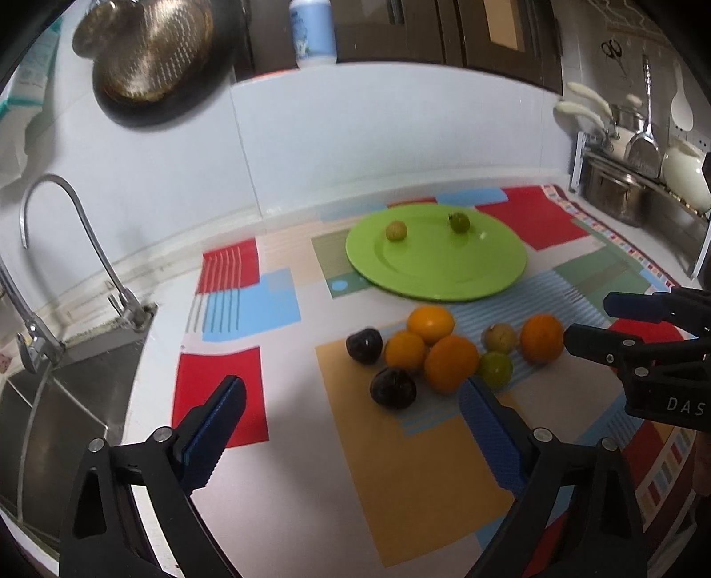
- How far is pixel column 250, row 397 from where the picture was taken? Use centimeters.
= 19.8
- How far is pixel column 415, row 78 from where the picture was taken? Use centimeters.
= 29.9
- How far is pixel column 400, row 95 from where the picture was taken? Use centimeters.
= 31.4
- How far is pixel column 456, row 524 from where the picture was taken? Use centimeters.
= 11.2
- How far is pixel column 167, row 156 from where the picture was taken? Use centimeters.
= 27.4
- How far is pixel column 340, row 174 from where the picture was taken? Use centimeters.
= 37.5
